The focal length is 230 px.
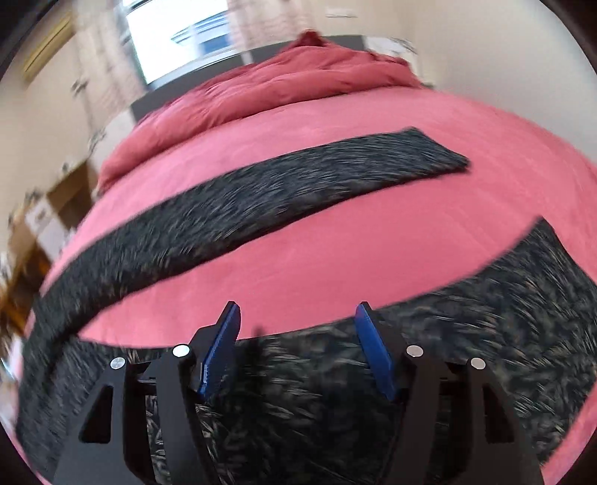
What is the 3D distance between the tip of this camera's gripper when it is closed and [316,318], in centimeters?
1.1

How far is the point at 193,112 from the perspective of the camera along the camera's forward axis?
76.9 cm

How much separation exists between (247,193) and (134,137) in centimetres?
95.5

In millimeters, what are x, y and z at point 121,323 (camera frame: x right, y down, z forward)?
(-164, 68, 160)

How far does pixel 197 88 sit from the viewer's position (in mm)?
1127

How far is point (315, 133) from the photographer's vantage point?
39.3 centimetres

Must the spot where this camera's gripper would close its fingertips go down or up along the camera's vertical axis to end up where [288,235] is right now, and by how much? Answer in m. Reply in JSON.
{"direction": "up", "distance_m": 0.049}

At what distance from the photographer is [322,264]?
16.3 cm

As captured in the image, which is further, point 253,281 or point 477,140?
point 477,140

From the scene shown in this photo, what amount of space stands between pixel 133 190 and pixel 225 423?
0.61m

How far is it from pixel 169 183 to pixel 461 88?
196.7 centimetres

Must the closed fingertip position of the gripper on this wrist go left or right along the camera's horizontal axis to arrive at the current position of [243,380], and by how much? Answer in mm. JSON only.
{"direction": "left", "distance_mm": 32}

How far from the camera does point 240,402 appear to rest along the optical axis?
10.3 cm

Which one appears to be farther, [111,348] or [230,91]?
[230,91]

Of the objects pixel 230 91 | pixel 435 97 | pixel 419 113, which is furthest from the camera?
pixel 230 91

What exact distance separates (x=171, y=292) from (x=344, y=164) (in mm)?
227

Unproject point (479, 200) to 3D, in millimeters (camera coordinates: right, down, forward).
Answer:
(178, -48, 173)

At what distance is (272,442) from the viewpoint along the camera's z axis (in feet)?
0.27

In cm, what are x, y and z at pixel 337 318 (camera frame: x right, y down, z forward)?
(2.3, 4.0, 13.0)

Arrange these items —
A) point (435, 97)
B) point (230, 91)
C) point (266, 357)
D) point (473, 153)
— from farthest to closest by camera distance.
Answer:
point (230, 91) → point (435, 97) → point (473, 153) → point (266, 357)

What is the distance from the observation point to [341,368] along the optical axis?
0.11 meters

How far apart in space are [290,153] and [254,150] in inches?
5.27

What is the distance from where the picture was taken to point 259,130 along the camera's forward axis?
0.53 meters

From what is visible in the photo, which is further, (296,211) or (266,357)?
(296,211)

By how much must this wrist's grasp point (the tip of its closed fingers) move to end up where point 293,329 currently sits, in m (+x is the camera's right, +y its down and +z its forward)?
(-0.004, 0.010, 0.002)

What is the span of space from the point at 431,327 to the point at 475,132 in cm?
41.5

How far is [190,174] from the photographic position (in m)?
0.40
